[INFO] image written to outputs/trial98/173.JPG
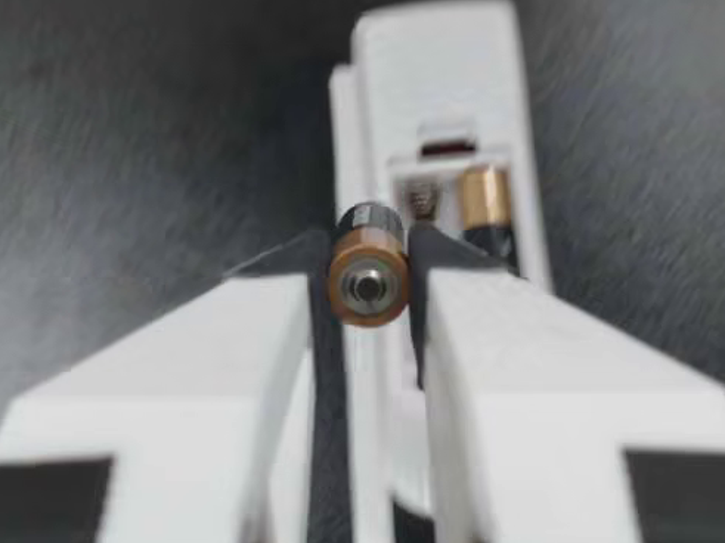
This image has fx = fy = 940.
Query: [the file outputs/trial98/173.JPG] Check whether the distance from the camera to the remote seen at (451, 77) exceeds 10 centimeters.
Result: yes
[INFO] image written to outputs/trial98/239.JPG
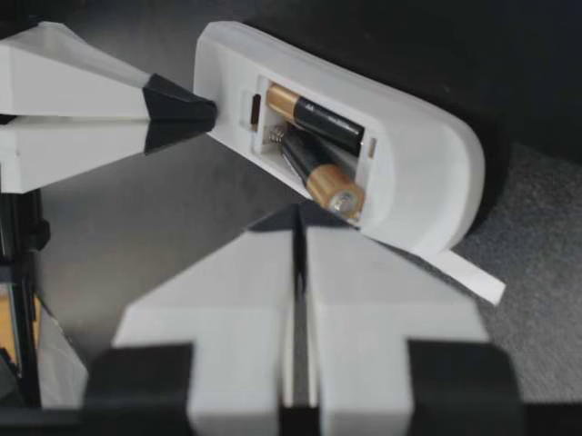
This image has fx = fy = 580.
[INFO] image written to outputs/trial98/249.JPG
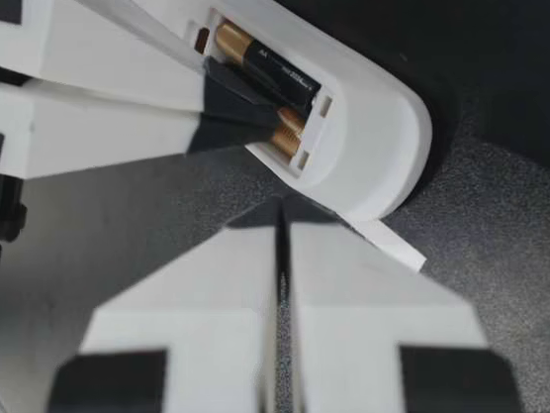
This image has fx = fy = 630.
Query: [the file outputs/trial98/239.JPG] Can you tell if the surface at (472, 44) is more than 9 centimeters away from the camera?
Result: yes
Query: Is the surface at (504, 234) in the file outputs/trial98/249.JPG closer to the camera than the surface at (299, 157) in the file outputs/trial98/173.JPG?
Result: yes
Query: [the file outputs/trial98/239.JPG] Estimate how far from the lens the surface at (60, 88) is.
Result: roughly 20.2 centimeters
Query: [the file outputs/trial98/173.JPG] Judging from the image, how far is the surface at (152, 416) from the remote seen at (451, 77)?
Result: roughly 20.0 centimeters
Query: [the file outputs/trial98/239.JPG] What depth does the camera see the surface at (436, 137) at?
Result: roughly 17.2 centimeters
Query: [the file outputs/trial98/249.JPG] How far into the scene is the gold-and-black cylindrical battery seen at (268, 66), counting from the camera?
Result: roughly 21.0 centimeters
